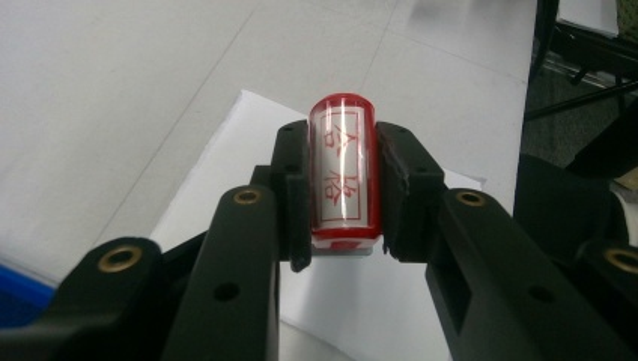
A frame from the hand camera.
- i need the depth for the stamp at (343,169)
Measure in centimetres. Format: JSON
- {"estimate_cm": 10.0}
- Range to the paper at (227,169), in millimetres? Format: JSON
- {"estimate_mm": 177}
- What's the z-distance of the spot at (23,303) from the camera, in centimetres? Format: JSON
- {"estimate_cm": 13.3}
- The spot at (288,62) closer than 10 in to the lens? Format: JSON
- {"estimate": true}
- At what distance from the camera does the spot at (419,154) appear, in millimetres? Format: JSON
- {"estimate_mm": 92}
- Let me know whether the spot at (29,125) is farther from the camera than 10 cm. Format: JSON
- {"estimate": true}
